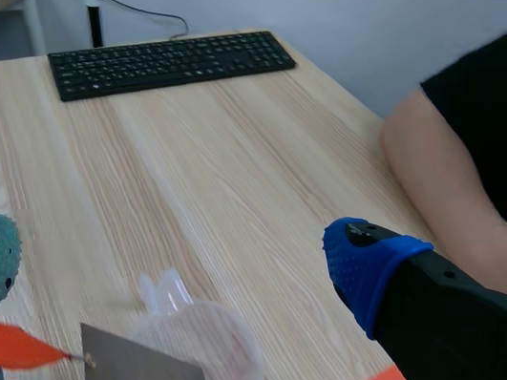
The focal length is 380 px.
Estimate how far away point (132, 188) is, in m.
0.455
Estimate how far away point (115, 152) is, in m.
0.492
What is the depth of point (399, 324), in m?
0.085
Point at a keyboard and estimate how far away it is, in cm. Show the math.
Position in the image: (173, 60)
Edges: (53, 78), (283, 48)
Span in the image = sqrt((283 - 53)^2 + (78 - 48)^2) = 232 px
True span: about 40.7 cm
Distance = focal length * true span / span in the image = 380 * 40.7 / 232 = 66.7 cm
